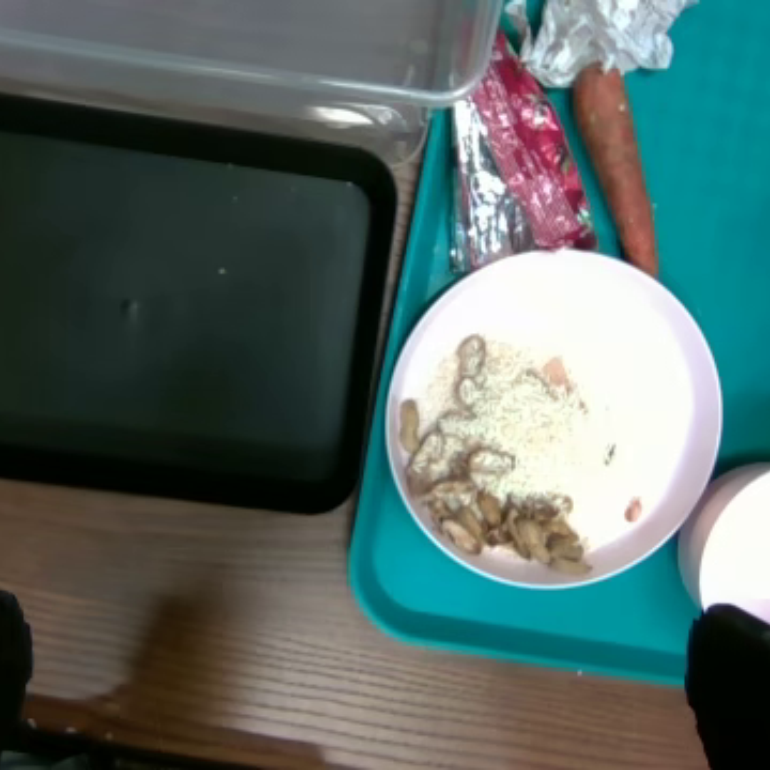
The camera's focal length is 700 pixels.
Query: In a left-right mirrored copy of this photo, which side shows the silvery wrapper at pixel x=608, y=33, left or right? Answer in JSON.
Result: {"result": "left"}
Query: Sliding the silvery wrapper straight sideways out of the frame, which way is the longer trip, right or left? Answer in JSON.
Result: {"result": "left"}
